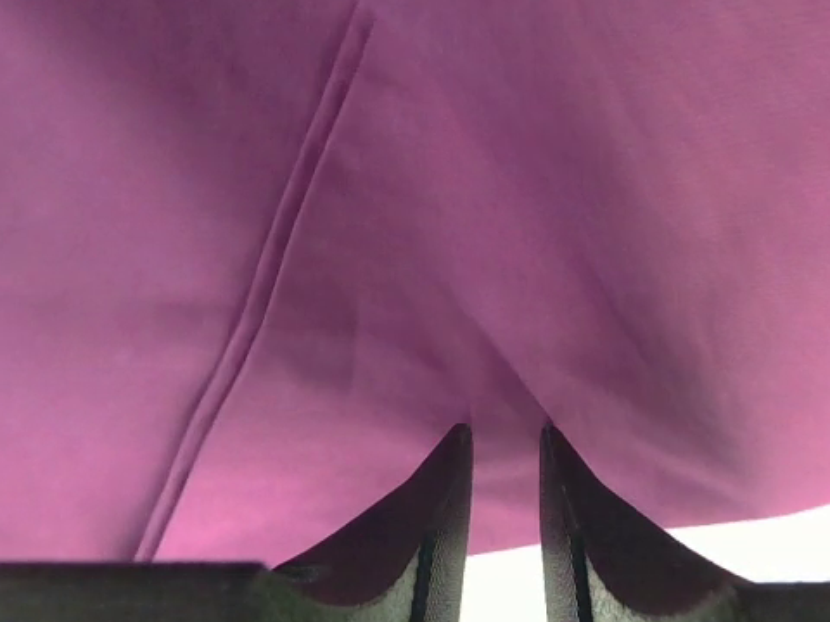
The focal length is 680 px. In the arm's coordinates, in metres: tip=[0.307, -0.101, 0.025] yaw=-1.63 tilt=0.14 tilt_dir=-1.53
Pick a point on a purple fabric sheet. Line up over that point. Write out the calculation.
Purple fabric sheet: pixel (308, 197)
Going straight down, the gripper lands at: (503, 434)
Offset right in the image ≈ -0.031 m
Offset up in the image ≈ 0.058 m
Image right, in the arm's axes = (cos(yaw), sin(yaw)) = (cos(-1.63), sin(-1.63)) = (-0.059, -0.998)
Image up, in the arm's axes = (-sin(yaw), cos(yaw)) = (0.998, -0.059)
Move = offset right × image right + offset up × image up = -0.031 × (-0.059, -0.998) + 0.058 × (0.998, -0.059) = (0.060, 0.028) m
Goal = tip + move = (0.307, -0.101) + (0.060, 0.028) = (0.367, -0.073) m
Length of the move = √(0.060² + 0.028²) = 0.066 m
Lined up before moving (within 0.02 m)? 0.066 ≥ 0.02, so no
